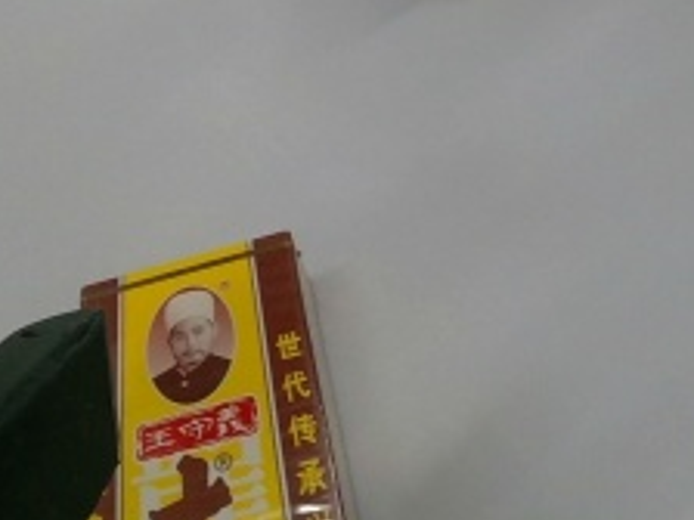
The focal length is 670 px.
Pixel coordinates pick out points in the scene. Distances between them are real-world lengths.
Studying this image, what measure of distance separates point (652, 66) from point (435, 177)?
0.081 metres

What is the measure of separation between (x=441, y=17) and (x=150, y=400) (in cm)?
18.0

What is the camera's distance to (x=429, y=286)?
0.613ft

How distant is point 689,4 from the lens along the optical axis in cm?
23.6

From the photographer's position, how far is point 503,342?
17.3 cm

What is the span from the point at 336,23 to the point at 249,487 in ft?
0.626

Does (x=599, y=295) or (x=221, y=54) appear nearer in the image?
(x=599, y=295)

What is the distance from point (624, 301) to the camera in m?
0.174

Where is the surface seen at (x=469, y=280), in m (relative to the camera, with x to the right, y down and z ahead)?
(0.034, 0.006, 0.186)

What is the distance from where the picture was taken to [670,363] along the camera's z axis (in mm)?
161

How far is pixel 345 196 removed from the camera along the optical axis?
21.2 cm

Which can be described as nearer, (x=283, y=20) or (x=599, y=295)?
(x=599, y=295)

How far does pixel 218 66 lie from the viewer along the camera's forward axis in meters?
0.265

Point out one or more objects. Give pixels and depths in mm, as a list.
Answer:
- yellow-and-maroon box (215, 468): 141 mm

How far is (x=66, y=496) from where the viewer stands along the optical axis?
7.7 cm

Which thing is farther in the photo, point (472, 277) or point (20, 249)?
point (20, 249)

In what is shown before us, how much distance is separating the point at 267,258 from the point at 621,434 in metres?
0.095

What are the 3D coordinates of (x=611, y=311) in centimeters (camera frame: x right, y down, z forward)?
(6.8, 1.3, 17.3)
